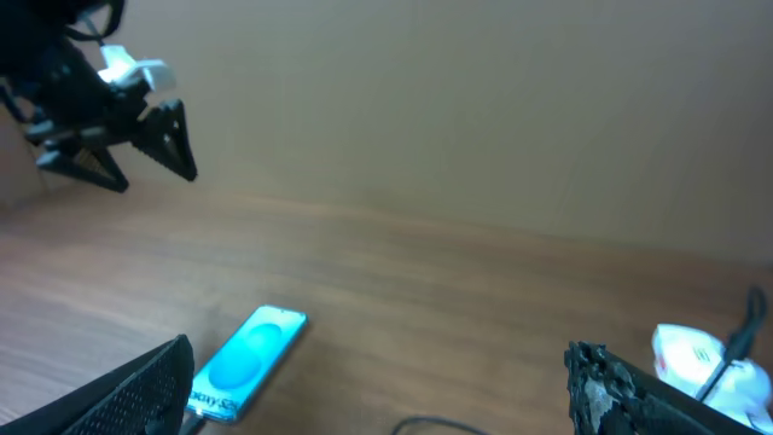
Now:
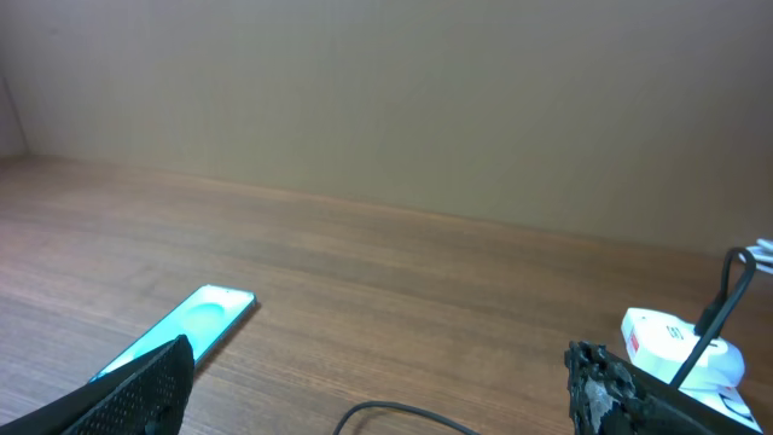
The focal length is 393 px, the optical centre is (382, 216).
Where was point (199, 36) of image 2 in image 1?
[243, 68]
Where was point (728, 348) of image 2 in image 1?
[755, 371]
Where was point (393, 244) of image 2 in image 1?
[429, 260]
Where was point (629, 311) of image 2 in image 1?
[659, 327]
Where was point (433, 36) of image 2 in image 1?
[462, 61]
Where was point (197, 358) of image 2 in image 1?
[260, 376]
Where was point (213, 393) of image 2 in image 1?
[278, 407]
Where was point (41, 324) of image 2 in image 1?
[130, 343]
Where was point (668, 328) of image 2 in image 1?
[694, 349]
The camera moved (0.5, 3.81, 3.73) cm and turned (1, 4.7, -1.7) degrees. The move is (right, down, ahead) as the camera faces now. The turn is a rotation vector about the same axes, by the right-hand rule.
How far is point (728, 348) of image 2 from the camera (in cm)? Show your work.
In image 1: (755, 371)
Lens distortion: small
Without the rotation = (755, 371) rotated by (-1, -4.7, 1.7) degrees = (696, 378)
Disparity in x = 696 - 728 = -32 px
Pixels from centre = 696 - 382 = 314 px
Depth = (focal length × move right - pixels from centre × move ahead) / disparity = (393 × 0.5 - 314 × 3.73) / (-32) = (196.5 - 1171.22) / (-32) = -974.72 / (-32) = 30.5 cm
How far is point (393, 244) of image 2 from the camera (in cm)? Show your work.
In image 1: (429, 260)
Lens distortion: small
Without the rotation = (429, 260) rotated by (-1, -4.7, 1.7) degrees = (395, 268)
Disparity in y = 268 - 244 = 24 px
Pixels from centre = 268 - 216 = 52 px
Depth = (focal length × move down - pixels from centre × move ahead) / disparity = (393 × 3.81 - 52 × 3.73) / 24 = (1497.33 - 193.96) / 24 = 1303.37 / 24 = 54.3 cm
